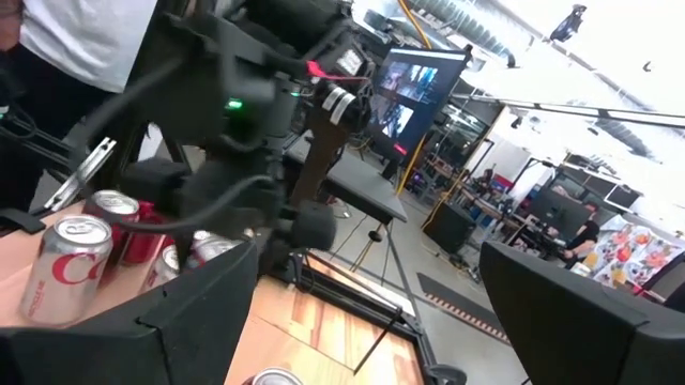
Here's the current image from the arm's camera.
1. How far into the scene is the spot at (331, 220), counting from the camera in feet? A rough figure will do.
1
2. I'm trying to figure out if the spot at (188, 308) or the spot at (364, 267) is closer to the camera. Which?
spot at (188, 308)
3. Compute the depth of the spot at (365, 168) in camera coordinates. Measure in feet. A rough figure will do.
5
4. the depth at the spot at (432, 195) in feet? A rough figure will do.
18
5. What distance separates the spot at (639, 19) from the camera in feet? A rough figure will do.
11
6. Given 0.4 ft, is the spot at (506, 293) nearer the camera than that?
yes
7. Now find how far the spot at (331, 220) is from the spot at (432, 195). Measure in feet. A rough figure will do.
17
